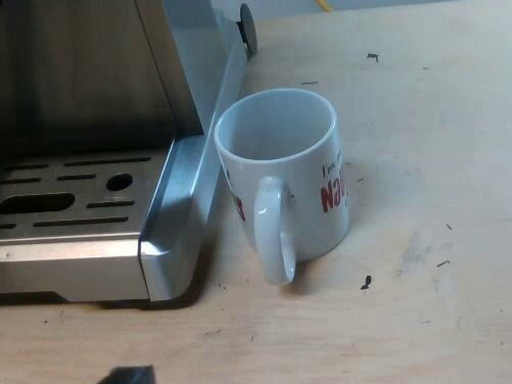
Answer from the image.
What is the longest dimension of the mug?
Roughly 0.122 metres at its longest.
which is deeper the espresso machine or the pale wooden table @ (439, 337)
The espresso machine sits farther back.
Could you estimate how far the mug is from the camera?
It's about 0.398 metres away.
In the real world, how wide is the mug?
0.076 metres
